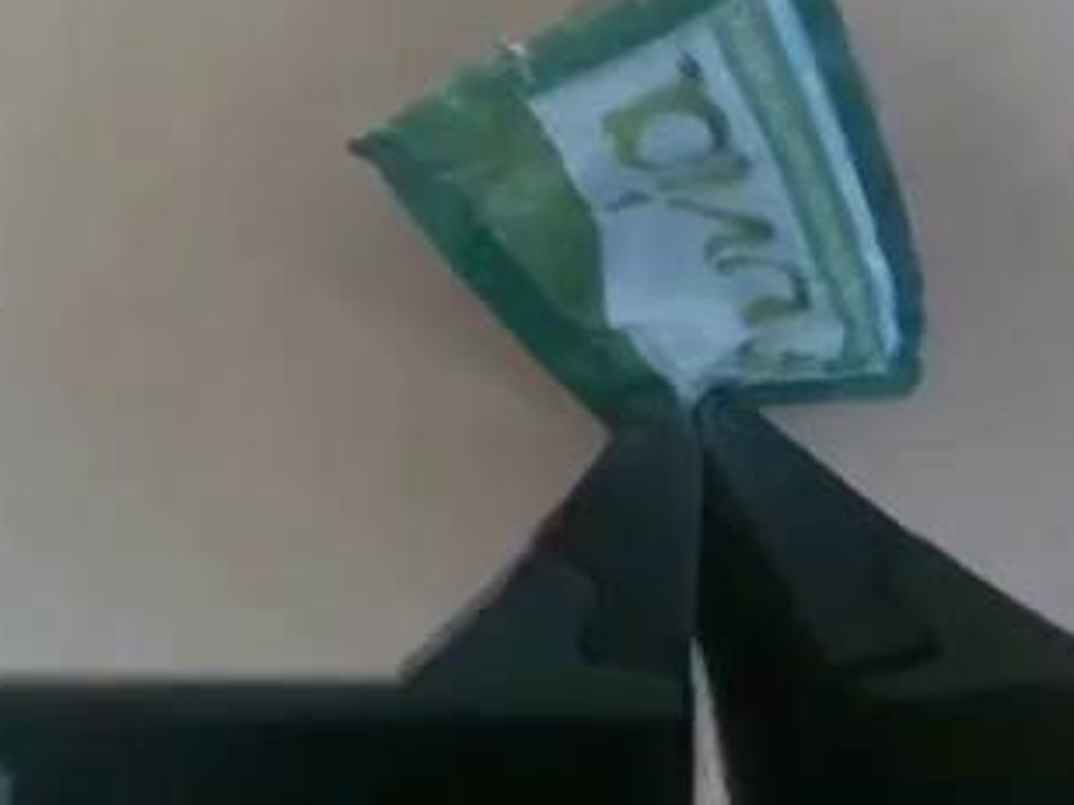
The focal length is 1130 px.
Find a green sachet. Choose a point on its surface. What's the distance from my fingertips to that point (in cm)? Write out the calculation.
Where the fingertips would meet: at (670, 476), depth ≈ 10.9 cm
Green sachet: at (638, 169), depth ≈ 9.7 cm
Ahead = object depth − fingertip depth = 9.7 − 10.9 = -1.2 cm
Right of the fingertips ≈ -0.4 cm
Down from the fingertips ≈ -2.8 cm
Straight-line distance = √(ahead² + right² + down²) = √((-1.2)² + (-0.4)² + (-2.8)²) = 3.1 cm
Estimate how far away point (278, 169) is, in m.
0.100
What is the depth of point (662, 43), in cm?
9.4
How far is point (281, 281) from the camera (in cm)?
10.3
